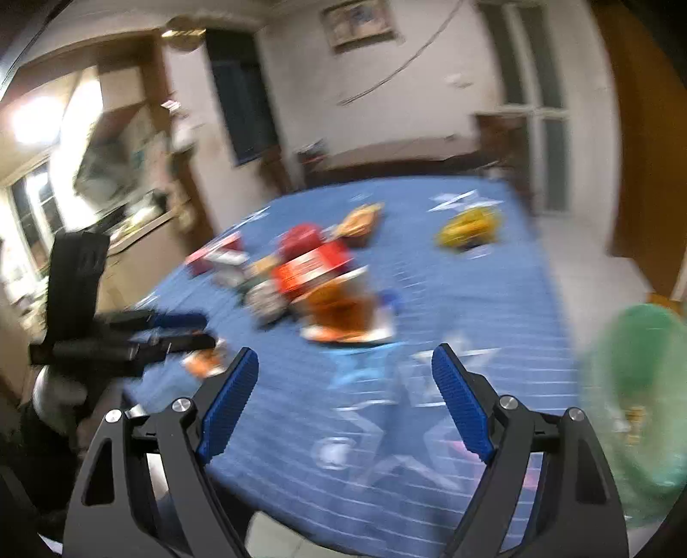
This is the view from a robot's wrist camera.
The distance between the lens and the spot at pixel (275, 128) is 212.3 centimeters.
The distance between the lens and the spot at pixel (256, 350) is 27.2 centimeters.
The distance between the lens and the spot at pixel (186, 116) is 111.2 centimeters.
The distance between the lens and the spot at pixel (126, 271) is 116.4 centimeters.
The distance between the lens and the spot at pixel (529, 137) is 150.7 centimeters.
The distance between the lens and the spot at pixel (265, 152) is 168.3 centimeters.
